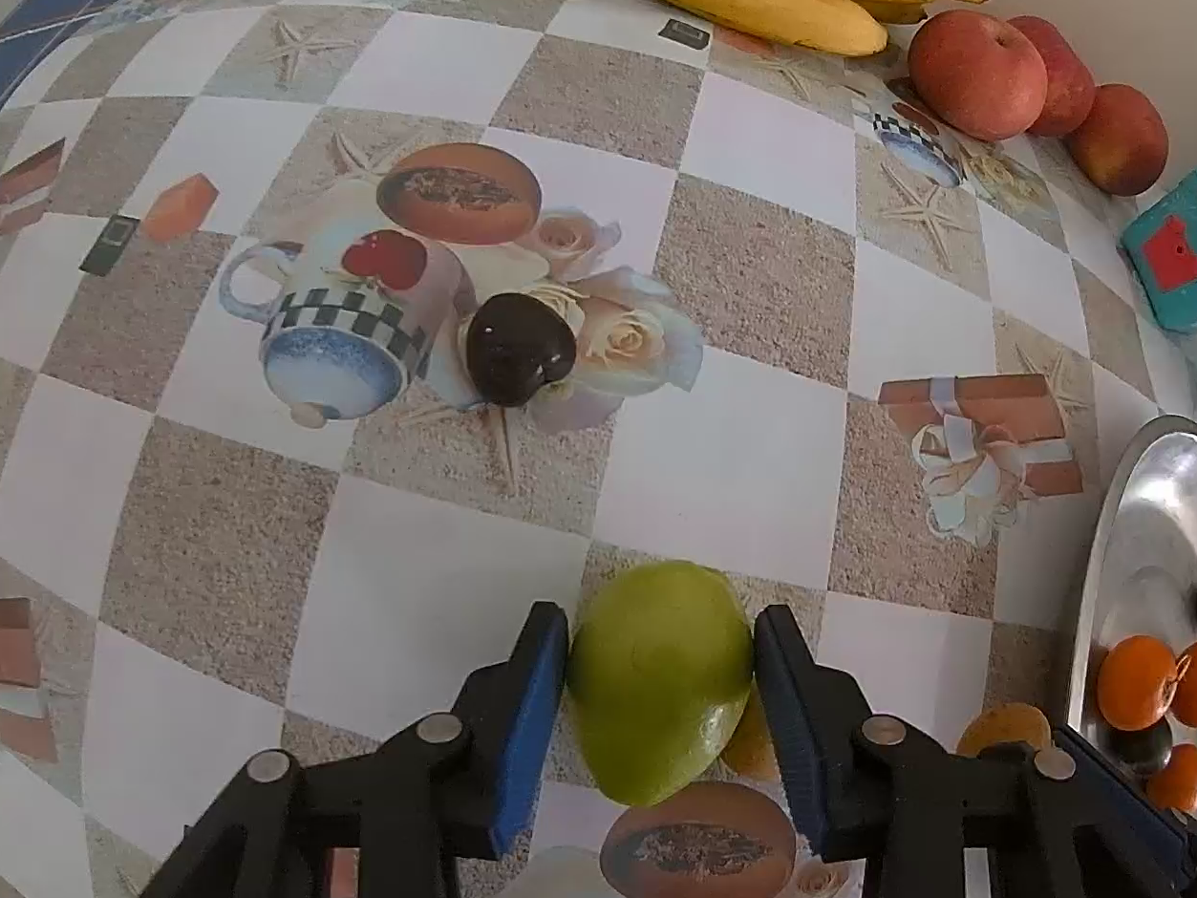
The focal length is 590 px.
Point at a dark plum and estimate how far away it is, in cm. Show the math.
Location: (515, 347)
Edge pixels: (470, 375), (560, 316)
Apparent size = sqrt((560 - 470)^2 + (375 - 316)^2) = 108 px
Physical size: about 2.6 cm
Depth = focal length * physical size / apparent size = 590 * 2.6 / 108 = 14.2 cm
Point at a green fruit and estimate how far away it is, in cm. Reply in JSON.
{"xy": [658, 679], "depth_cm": 10.4}
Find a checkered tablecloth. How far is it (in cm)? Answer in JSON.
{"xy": [415, 517], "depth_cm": 13.4}
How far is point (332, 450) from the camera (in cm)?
13.3
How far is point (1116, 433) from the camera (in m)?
0.203
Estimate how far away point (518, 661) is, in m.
0.096
